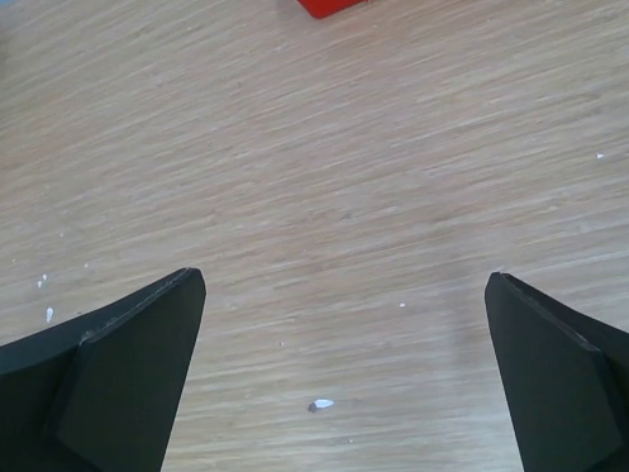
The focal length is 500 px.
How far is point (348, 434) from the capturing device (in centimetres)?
39.2

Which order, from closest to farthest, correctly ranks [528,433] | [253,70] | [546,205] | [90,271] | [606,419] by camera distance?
[606,419] < [528,433] < [546,205] < [253,70] < [90,271]

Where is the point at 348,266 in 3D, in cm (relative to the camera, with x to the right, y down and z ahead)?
(2.9, 2.5, 41.9)

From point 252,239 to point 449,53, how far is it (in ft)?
0.80

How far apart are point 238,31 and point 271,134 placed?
13.6 cm

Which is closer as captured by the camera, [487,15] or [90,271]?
[487,15]

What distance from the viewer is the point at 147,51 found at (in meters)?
0.59

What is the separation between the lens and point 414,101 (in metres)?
0.42

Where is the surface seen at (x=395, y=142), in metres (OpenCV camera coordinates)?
(0.070, -0.081, 0.423)

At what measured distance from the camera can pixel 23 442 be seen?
0.07 m

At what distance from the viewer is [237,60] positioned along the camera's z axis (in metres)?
0.52

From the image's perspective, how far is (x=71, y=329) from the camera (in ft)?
0.33

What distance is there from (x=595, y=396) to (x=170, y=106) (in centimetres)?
53.9

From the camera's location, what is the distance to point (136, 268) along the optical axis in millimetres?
525

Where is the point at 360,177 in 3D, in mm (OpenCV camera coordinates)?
(40, -51, 431)

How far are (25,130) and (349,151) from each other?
0.46m

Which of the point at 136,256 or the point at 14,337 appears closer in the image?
the point at 136,256

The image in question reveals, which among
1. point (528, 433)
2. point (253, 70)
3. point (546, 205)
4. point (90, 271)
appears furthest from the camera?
point (90, 271)

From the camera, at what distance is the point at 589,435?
0.08 m

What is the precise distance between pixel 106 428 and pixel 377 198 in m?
0.34

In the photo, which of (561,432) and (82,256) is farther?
(82,256)

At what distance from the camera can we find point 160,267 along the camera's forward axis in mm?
511

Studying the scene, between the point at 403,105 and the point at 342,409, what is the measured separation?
260mm
